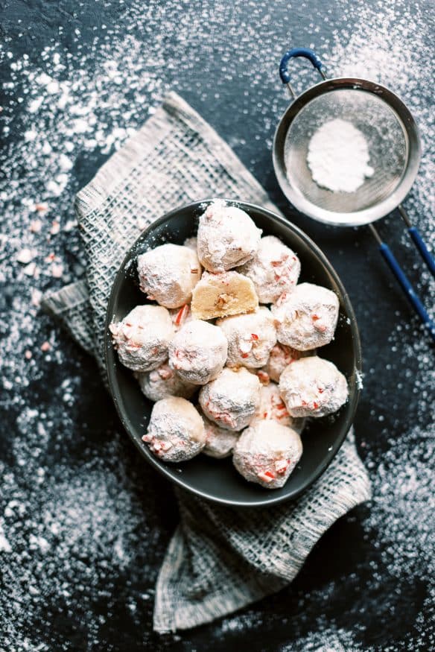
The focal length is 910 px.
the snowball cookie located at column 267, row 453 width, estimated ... 38mm
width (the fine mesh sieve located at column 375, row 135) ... 75mm
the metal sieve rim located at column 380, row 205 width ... 87mm
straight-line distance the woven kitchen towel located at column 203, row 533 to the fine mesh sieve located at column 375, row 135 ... 266mm
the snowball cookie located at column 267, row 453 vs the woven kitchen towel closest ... the snowball cookie
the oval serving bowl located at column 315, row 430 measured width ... 138mm
